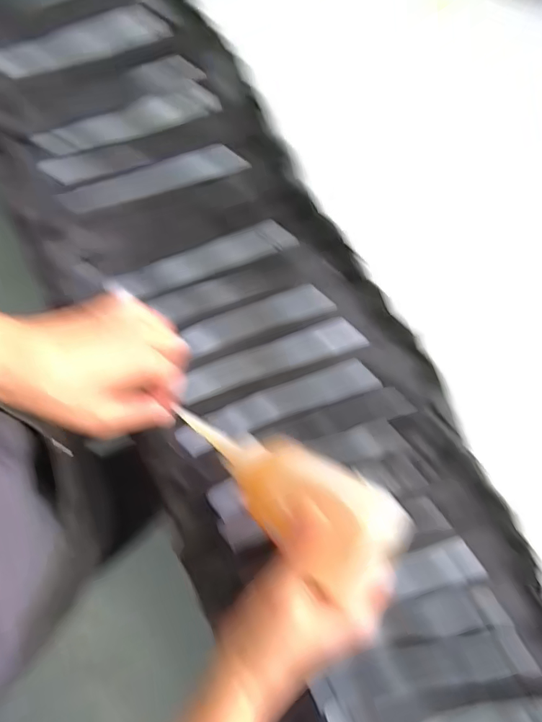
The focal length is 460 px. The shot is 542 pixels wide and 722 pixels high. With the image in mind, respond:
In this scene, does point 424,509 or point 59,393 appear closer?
point 59,393

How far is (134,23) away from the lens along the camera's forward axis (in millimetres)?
450

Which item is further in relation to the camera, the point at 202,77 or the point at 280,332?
the point at 202,77

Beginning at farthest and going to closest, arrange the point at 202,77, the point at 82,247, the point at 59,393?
the point at 202,77
the point at 82,247
the point at 59,393

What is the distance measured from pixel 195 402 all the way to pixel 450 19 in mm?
520

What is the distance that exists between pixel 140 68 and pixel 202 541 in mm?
424

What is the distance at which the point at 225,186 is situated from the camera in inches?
15.94

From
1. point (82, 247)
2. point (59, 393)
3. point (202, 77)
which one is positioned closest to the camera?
point (59, 393)

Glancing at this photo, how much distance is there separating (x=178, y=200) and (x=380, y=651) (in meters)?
0.40

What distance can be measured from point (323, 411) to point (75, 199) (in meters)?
0.28

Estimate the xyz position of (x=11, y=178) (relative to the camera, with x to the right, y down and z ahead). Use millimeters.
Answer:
(-223, -157, 396)

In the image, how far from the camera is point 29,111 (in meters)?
0.43

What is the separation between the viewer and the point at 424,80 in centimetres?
56.6

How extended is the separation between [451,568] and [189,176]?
1.269 ft

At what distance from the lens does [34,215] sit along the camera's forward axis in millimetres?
387

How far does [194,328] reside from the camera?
15.41 inches

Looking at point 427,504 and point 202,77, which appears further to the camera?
point 202,77

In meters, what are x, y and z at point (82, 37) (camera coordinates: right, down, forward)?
(-0.182, -0.314, 0.447)

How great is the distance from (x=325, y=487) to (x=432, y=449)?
0.12 meters

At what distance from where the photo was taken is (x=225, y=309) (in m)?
0.39

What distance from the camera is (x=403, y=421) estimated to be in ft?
1.22

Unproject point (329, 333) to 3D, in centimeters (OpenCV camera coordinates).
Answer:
(4.8, -2.2, 38.1)

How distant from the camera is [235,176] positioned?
40.5cm
